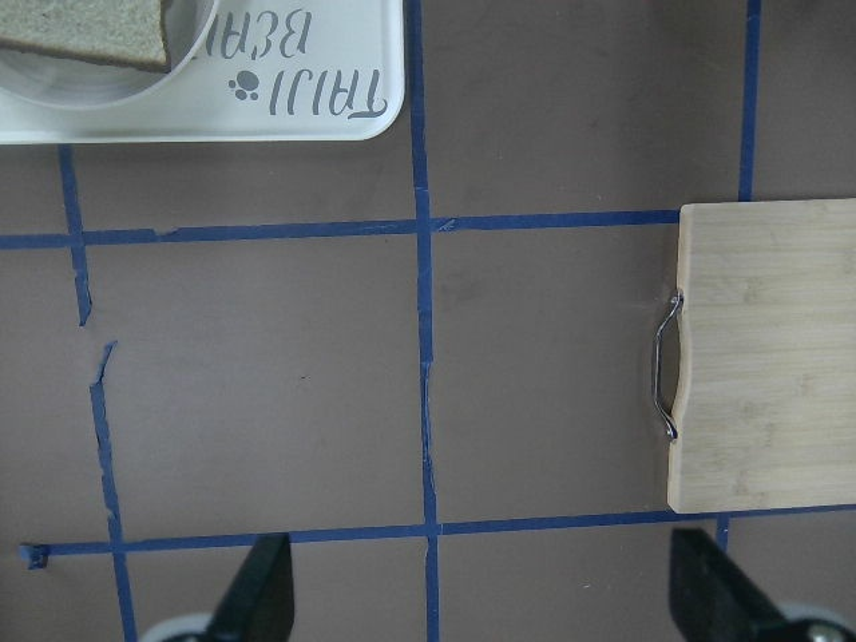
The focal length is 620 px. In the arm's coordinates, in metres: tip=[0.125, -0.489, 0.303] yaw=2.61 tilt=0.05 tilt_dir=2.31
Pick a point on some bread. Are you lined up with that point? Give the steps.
Bread: at (102, 32)
Where the gripper would land: (427, 347)
Gap right in the picture ≈ -0.193 m
Gap up in the picture ≈ 0.206 m
Picture right, in the arm's axes = (cos(yaw), sin(yaw)) = (cos(2.61), sin(2.61)) = (-0.862, 0.507)
Picture up, in the arm's axes = (-sin(yaw), cos(yaw)) = (-0.507, -0.862)
Move = gap right * picture right + gap up * picture up = -0.193 * (-0.862, 0.507) + 0.206 * (-0.507, -0.862) = (0.062, -0.275) m
Goal = tip + move = (0.125, -0.489) + (0.062, -0.275) = (0.187, -0.764) m
Length of the move = sqrt(0.062^2 + (-0.275)^2) = 0.282 m
Lined up (within 0.02 m)? 0.282 >= 0.02, so no
